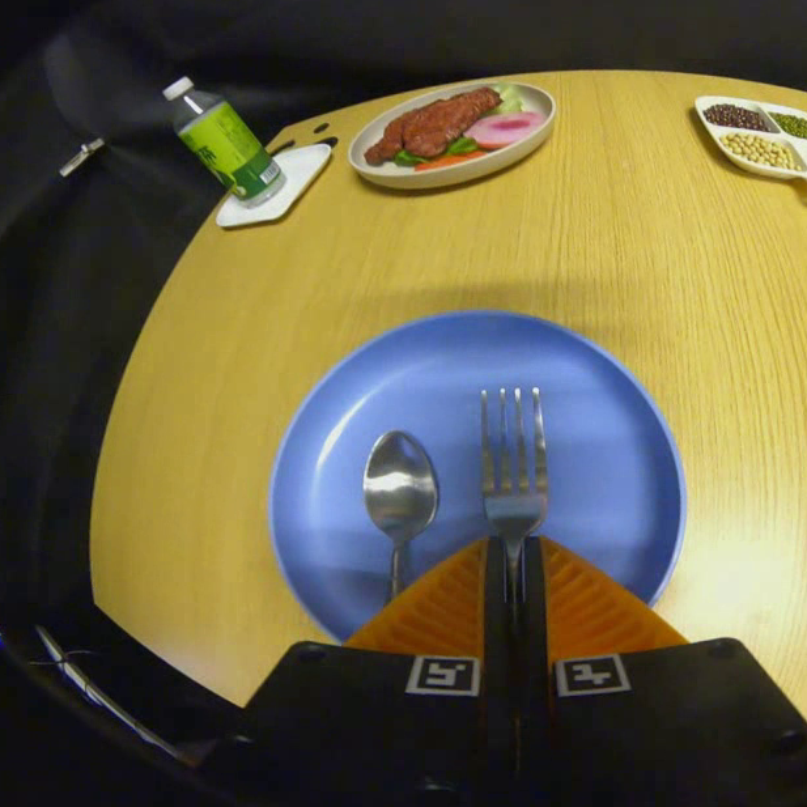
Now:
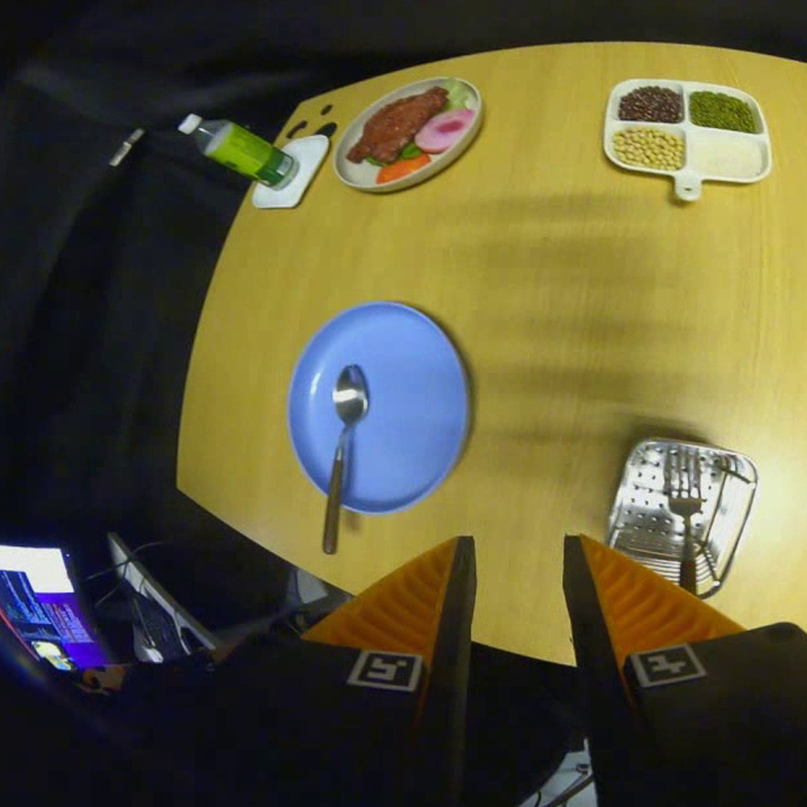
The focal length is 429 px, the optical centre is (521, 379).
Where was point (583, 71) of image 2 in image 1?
[643, 90]
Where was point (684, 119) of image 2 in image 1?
[779, 131]
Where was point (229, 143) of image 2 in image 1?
[215, 121]
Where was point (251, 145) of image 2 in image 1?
[239, 133]
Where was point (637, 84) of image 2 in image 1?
[714, 100]
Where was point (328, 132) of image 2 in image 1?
[329, 143]
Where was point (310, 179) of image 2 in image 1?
[302, 191]
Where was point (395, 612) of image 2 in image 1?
on the gripper
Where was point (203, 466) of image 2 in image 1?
[129, 585]
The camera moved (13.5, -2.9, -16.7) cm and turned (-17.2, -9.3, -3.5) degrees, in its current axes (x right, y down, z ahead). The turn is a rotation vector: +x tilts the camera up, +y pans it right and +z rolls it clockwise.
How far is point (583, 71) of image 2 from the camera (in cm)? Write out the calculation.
Match in image 1: (643, 90)
Lens distortion: too large to triangulate
Estimated depth ≈ 37.4 cm
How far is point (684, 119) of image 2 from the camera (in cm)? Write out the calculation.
Match in image 1: (779, 131)
Lens distortion: too large to triangulate
Estimated depth ≈ 31.3 cm
